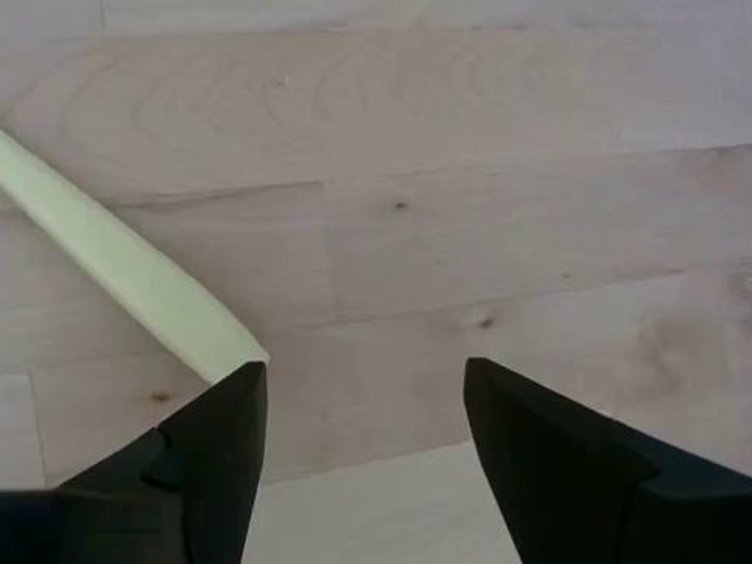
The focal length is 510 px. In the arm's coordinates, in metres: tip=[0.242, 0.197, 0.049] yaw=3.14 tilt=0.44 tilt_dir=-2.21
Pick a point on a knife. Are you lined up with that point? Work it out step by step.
Knife: pixel (77, 235)
Going straight down, the gripper lands at: (301, 348)
Offset right in the picture ≈ -0.064 m
Offset up in the picture ≈ 0.034 m
Picture right, in the arm's axes = (cos(yaw), sin(yaw)) = (cos(3.14), sin(3.14)) = (-1.000, 0.002)
Picture up, in the arm's axes = (-sin(yaw), cos(yaw)) = (-0.002, -1.000)
Move = offset right * picture right + offset up * picture up = -0.064 * (-1.000, 0.002) + 0.034 * (-0.002, -1.000) = (0.064, -0.034) m
New position = tip + move = (0.242, 0.197) + (0.064, -0.034) = (0.306, 0.163) m
Length of the move = sqrt(0.064^2 + (-0.034)^2) = 0.072 m
Lined up (within 0.02 m)? 0.072 >= 0.02, so no
